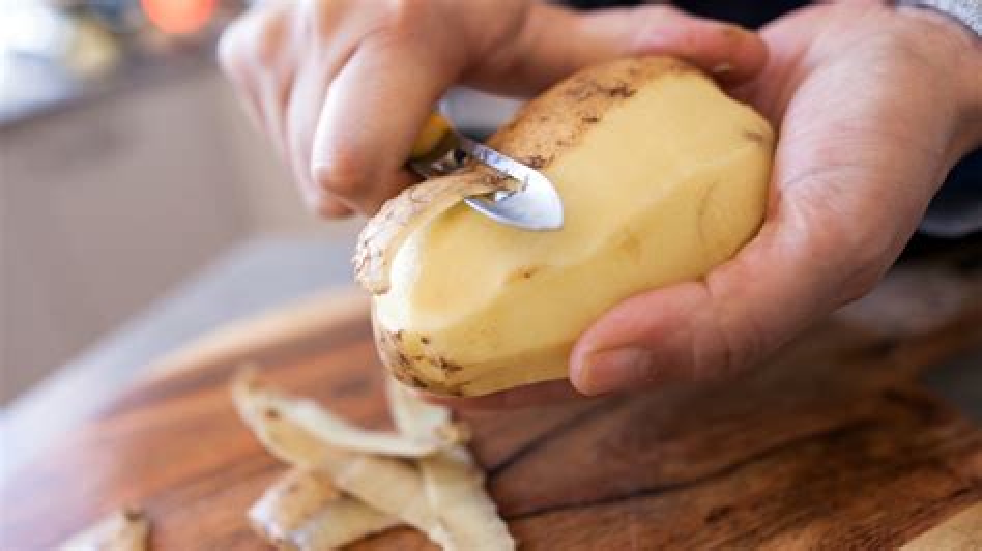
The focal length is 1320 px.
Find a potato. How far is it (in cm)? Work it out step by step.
Pixel: (610, 245)
Opposite edges: (378, 344), (751, 108)
Size in pixels = √((751 - 378)² + (344 - 108)²) = 441 px
Actual size ≈ 11.9 cm
Depth = focal length × actual size / size in pixels = 1320 × 11.9 / 441 = 35.6 cm
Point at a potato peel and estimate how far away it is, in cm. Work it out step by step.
Pixel: (409, 220)
Opposite edges: (355, 268), (475, 168)
Size in pixels = √((475 - 355)² + (268 - 168)²) = 156 px
Actual size ≈ 3.9 cm
Depth = focal length × actual size / size in pixels = 1320 × 3.9 / 156 = 33.0 cm
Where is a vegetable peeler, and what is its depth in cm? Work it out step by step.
Pixel: (498, 204)
Opposite edges: (419, 135), (562, 222)
Size in pixels = √((562 - 419)² + (222 - 135)²) = 167 px
Actual size ≈ 4.4 cm
Depth = focal length × actual size / size in pixels = 1320 × 4.4 / 167 = 34.8 cm
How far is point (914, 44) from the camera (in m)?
0.38
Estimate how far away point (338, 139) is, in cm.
39.3
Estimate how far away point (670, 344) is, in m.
0.35
